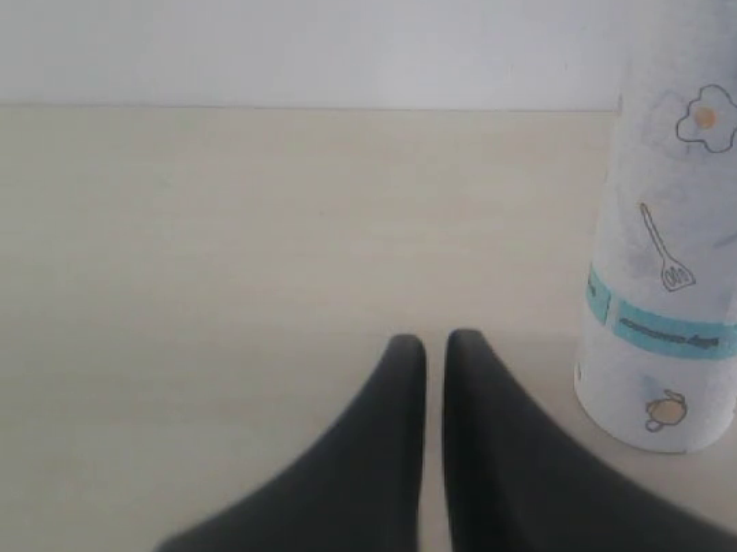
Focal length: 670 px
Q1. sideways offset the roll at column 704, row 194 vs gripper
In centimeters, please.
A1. Something like 10.1 centimeters to the right.

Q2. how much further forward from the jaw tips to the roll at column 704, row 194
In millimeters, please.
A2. Close to 145 millimeters.

